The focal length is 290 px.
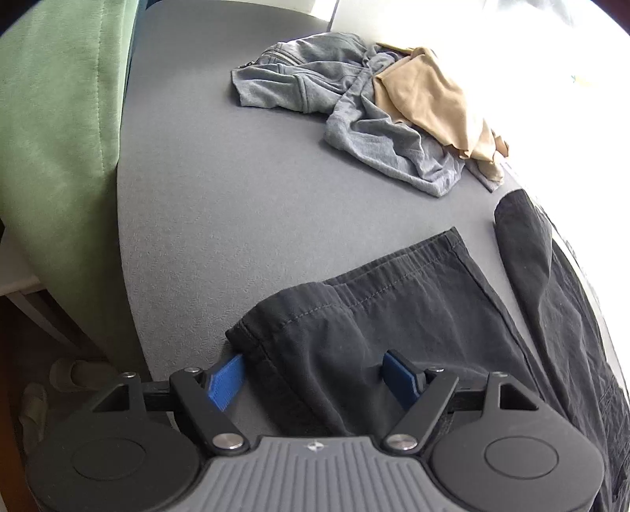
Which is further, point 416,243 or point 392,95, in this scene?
point 392,95

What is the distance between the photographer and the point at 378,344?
193 millimetres

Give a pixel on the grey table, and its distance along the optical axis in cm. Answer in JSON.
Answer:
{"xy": [236, 177], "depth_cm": 24.4}

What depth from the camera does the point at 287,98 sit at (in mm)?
312

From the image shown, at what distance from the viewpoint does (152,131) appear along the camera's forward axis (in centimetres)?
24.6

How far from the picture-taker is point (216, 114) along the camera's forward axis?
28.6cm

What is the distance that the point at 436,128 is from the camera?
346 millimetres

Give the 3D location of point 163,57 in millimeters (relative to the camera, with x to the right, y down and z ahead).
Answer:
(-263, -399, 344)

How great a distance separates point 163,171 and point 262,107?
0.166 metres

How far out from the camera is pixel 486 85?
0.508 m

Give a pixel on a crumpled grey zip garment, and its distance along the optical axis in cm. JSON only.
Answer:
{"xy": [315, 91], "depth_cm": 30.8}

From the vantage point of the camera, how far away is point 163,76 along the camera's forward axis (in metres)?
0.310

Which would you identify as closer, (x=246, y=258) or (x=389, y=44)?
(x=246, y=258)

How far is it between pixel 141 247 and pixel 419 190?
0.996 ft

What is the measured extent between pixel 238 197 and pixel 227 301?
96 mm

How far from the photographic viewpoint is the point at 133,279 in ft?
0.568

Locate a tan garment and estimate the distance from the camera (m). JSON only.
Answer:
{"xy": [425, 102], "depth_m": 0.345}

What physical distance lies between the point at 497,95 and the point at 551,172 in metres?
0.227

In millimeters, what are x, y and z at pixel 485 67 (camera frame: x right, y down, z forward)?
(424, -541, 483)

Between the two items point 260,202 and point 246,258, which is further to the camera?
point 260,202
